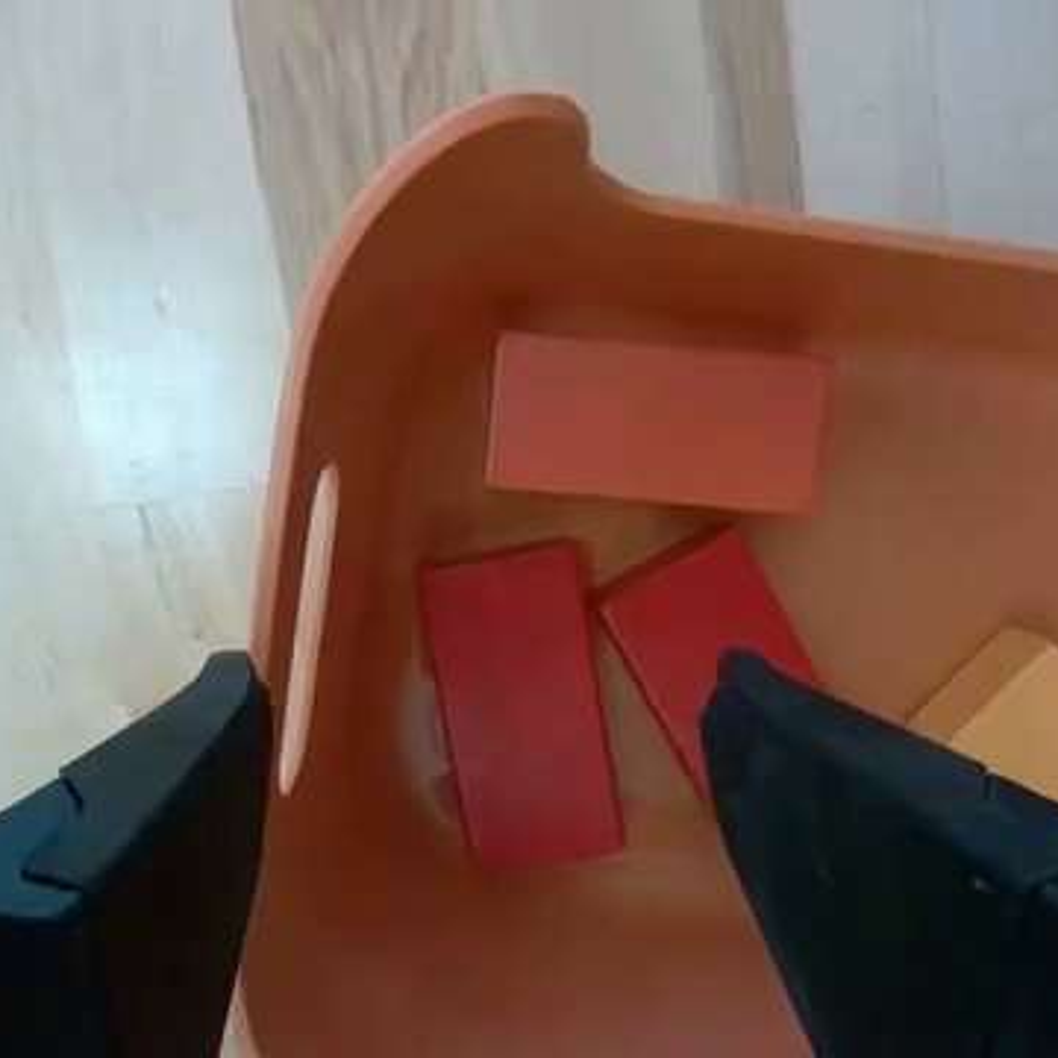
Query: If the red bar block @ (501, 601) were exchanged with the orange block @ (665, 424), would the red bar block @ (501, 601) have to travel leftward in the camera's view?
[A] no
[B] yes
Result: A
Query: Putting the red bar block @ (501, 601) and the orange block @ (665, 424) in a lunchbox without changing their sideways order in the image, on which side does the orange block @ (665, 424) end up: left or right?
[A] left
[B] right
Result: B
